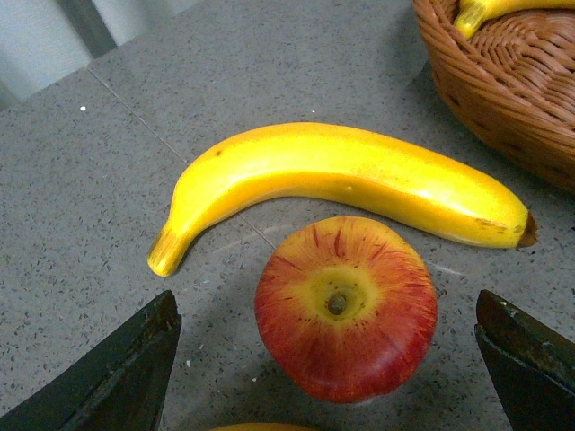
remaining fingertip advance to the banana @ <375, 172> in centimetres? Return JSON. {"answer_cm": 8.7}
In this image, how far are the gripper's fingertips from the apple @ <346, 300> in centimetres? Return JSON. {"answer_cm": 2.9}
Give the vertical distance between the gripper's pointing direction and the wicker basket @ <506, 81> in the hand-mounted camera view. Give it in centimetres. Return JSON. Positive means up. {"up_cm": 4.3}
